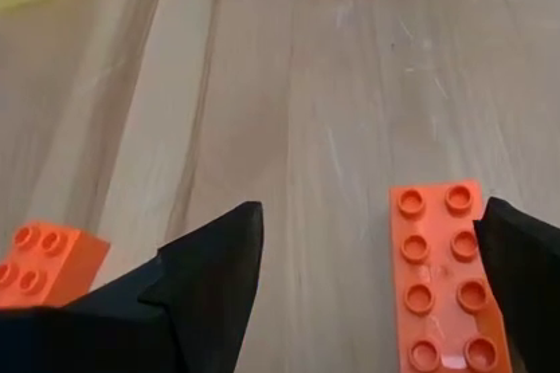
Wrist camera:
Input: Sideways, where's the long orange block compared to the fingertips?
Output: right 25 mm
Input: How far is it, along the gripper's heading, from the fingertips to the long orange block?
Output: roughly 15 mm
